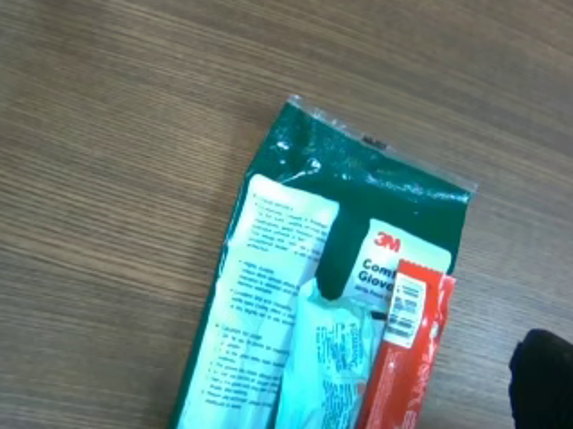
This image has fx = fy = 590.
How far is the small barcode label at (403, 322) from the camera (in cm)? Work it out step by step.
Actual span ~ 3.2 cm
Edge pixels: (399, 346), (412, 279)
Span in pixels = sqrt((412 - 399)**2 + (346 - 279)**2) = 68 px
Distance from the camera = focal length * actual span / span in pixels = 590 * 3.2 / 68 = 27.8 cm
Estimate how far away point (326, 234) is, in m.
0.308
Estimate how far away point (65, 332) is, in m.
0.283
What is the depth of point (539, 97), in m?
0.372
